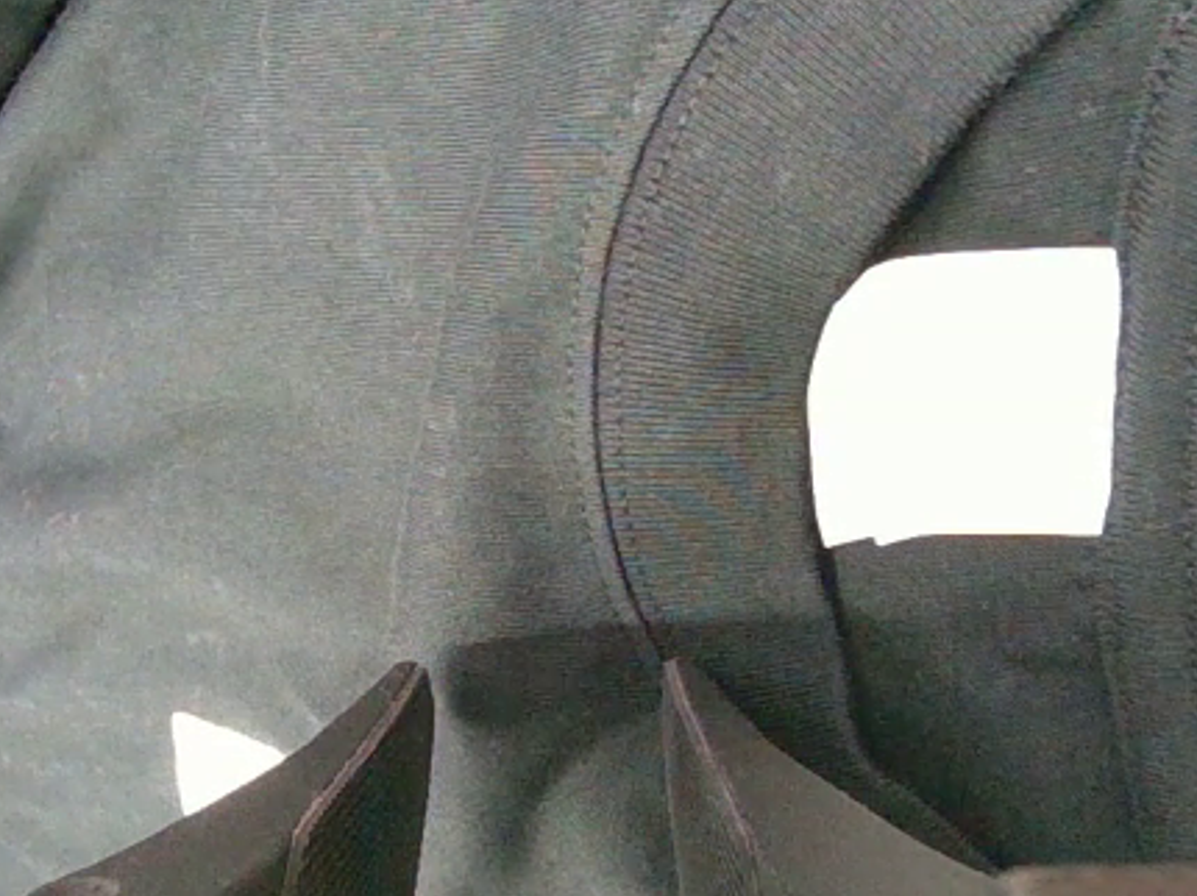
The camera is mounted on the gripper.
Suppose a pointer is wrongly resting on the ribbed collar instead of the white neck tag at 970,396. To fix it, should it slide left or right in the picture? right
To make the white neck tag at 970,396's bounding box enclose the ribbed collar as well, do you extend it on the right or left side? left
